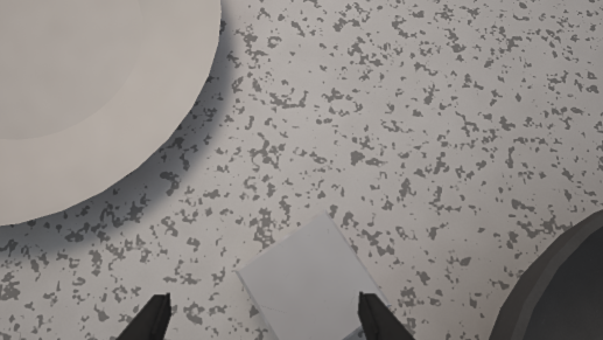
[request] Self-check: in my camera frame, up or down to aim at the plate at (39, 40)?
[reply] up
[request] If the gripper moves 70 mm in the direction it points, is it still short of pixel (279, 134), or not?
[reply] yep
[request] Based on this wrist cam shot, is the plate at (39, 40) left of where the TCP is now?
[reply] yep
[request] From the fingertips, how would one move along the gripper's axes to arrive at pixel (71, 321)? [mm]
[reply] left by 82, down by 41, forward by 40
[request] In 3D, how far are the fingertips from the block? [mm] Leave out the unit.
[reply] 24
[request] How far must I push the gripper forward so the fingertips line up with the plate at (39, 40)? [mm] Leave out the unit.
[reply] 107
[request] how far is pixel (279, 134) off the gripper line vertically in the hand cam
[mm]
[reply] up by 29
